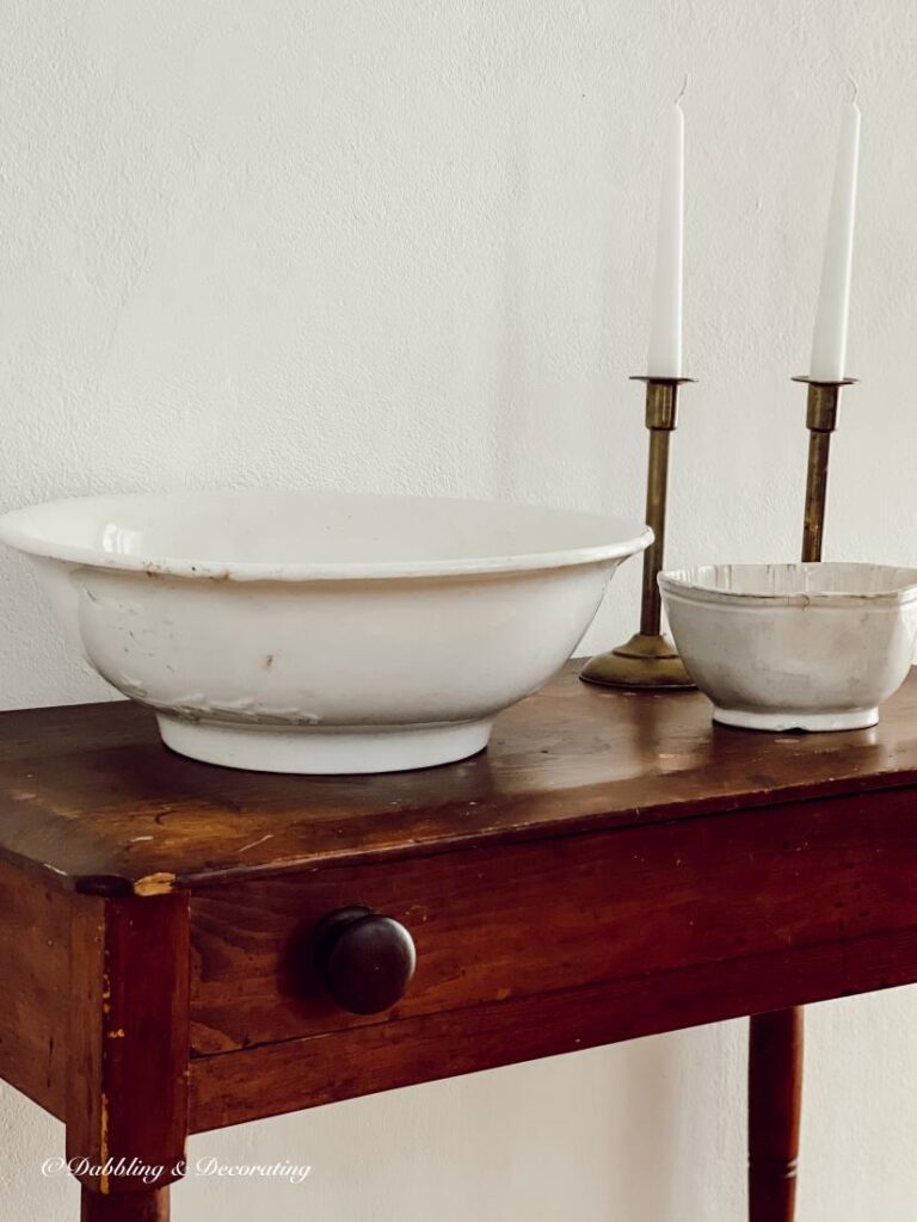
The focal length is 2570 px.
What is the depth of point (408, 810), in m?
1.383
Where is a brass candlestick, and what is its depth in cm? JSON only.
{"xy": [651, 640], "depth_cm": 173.5}
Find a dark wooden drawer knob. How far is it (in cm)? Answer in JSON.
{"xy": [363, 958], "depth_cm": 130.6}
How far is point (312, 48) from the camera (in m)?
1.705
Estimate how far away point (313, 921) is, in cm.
132.1
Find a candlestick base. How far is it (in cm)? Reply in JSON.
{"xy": [640, 665], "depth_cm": 171.1}
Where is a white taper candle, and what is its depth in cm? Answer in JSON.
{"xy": [836, 258], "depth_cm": 172.6}
